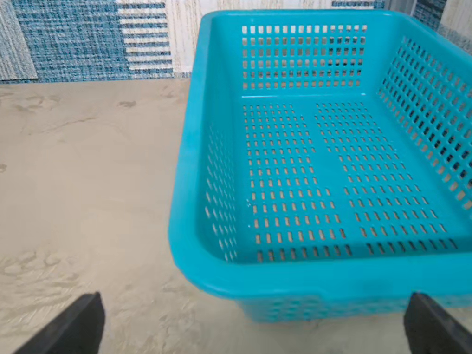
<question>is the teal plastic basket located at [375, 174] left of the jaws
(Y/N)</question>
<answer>N</answer>
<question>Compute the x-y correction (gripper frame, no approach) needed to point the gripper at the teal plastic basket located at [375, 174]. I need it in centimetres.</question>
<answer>right: 12.7, then down: 8.8</answer>
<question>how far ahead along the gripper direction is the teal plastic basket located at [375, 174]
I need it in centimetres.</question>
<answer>20.7</answer>
